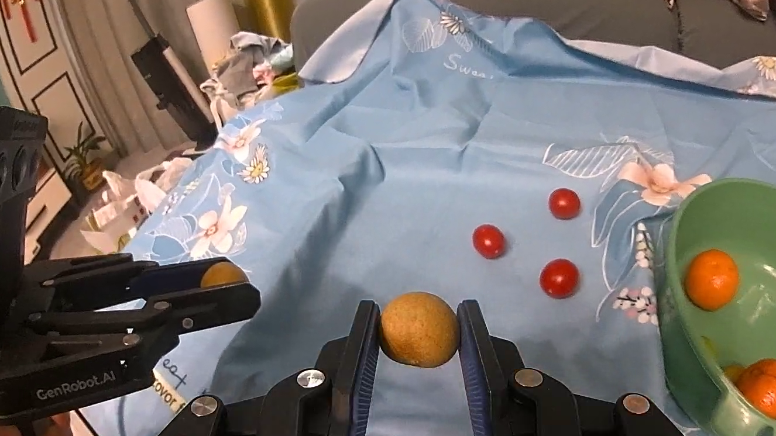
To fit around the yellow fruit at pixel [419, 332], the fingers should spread 2.4 cm.
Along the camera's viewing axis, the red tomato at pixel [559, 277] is 24.2 cm out.
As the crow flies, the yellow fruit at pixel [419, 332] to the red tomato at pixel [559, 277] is 17.2 cm.
